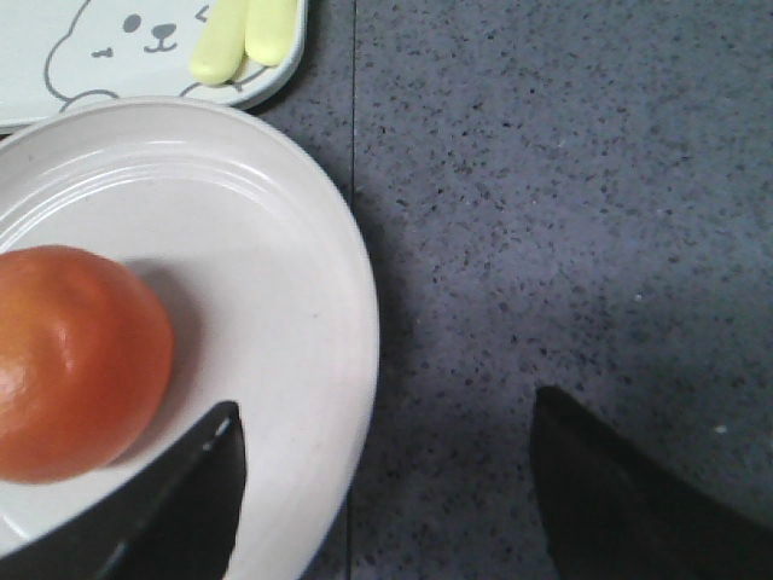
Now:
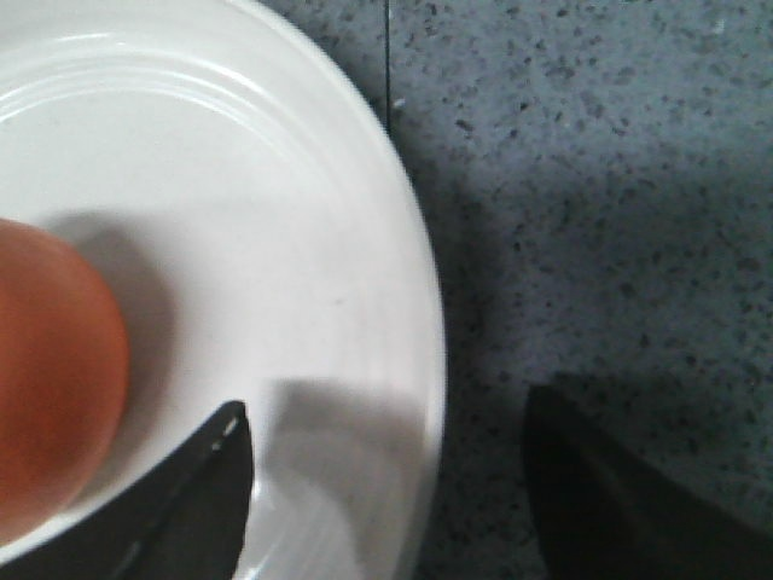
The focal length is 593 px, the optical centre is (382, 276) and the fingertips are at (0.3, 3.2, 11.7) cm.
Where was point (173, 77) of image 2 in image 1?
[208, 170]
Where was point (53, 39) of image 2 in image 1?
[128, 143]
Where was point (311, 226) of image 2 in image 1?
[298, 266]
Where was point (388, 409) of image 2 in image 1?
[346, 383]
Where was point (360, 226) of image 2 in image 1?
[331, 266]
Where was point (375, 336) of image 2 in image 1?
[338, 337]
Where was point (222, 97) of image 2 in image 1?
[242, 183]
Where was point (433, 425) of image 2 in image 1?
[370, 385]
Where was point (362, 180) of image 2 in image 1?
[333, 234]
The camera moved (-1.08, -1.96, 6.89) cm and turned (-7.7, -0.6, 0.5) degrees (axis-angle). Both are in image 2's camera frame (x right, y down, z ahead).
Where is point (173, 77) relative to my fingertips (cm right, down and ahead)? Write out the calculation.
In image 1: (208, 170)
Lens distortion: small
Without the rotation = (208, 170) rotated by (7.7, 0.6, -0.5) degrees = (208, 87)
Disparity in x = 208 - 173 = 35 px
Pixels from centre = 208 - 382 = -174 px
Depth = (focal length · move right - pixels from centre · move ahead) / disparity = (593 · (-1.08) - (-174) · 6.89) / 35 = (-640.44 - (-1198.86)) / 35 = 558.42 / 35 = 16.0 cm
Right of the camera = (x - centre x) · depth / focal length = (173 - 382) · 16.0 / 593 = -5.6 cm
Down from the camera = (y - centre y) · depth / focal length = (77 - 276) · 16.0 / 593 = -5.4 cm
From the fingertips = (right, down, depth) - fingertips = (-5.6, -5.4, 16.0) - (0.3, 3.2, 11.7) = (-5.9, -8.6, 4.3) cm
Between the fingers? no
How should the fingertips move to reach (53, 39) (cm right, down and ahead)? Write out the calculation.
In image 1: (128, 143)
Lens distortion: small
Without the rotation = (128, 143) rotated by (7.7, 0.6, -0.5) degrees = (124, 59)
Disparity in x = 124 - 53 = 71 px
Pixels from centre = 124 - 382 = -258 px
Depth = (focal length · move right - pixels from centre · move ahead) / disparity = (593 · (-1.08) - (-258) · 6.89) / 71 = (-640.44 - (-1777.62)) / 71 = 1137.18 / 71 = 16.0 cm
Right of the camera = (x - centre x) · depth / focal length = (53 - 382) · 16.0 / 593 = -8.9 cm
Down from the camera = (y - centre y) · depth / focal length = (39 - 276) · 16.0 / 593 = -6.4 cm
From the fingertips = (right, down, depth) - fingertips = (-8.9, -6.4, 16.0) - (0.3, 3.2, 11.7) = (-9.2, -9.6, 4.3) cm
Between the fingers? no
